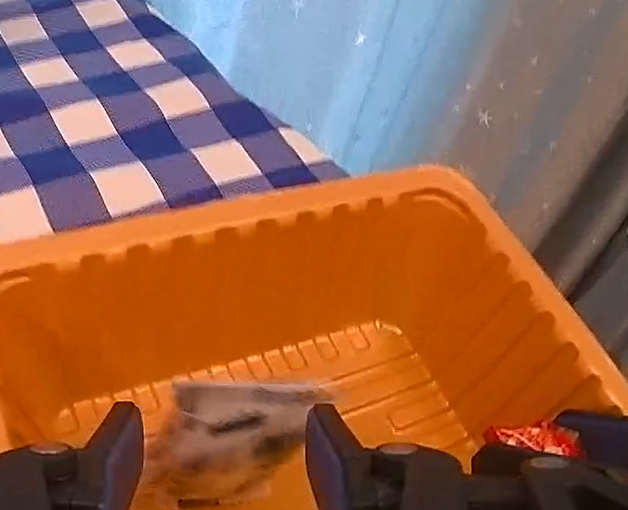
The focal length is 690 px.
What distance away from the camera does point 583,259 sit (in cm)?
121.9

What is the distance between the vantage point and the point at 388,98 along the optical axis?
0.968m

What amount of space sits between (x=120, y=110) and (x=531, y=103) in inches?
33.65

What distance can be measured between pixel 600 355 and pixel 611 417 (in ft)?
0.124

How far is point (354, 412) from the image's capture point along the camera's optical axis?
276mm

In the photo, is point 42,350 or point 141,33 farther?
point 141,33

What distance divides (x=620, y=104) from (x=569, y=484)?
104.1 cm

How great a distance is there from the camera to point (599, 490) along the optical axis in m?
0.087

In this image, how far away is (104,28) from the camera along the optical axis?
0.415m

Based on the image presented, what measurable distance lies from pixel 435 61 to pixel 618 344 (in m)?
0.582

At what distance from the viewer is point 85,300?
22.0 centimetres

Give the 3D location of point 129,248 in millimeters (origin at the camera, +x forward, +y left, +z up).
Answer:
(219, 60, 2)

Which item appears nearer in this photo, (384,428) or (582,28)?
(384,428)

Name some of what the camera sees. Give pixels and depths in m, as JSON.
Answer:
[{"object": "orange tray", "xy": [210, 220], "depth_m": 0.237}, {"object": "red printed candy", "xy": [530, 434], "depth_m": 0.208}]

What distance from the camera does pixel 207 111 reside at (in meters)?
0.373

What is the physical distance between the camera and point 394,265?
29.4 cm

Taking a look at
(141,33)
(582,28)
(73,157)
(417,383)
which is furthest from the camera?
(582,28)

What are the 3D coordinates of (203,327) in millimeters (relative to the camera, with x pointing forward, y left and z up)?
(255, 41, -27)
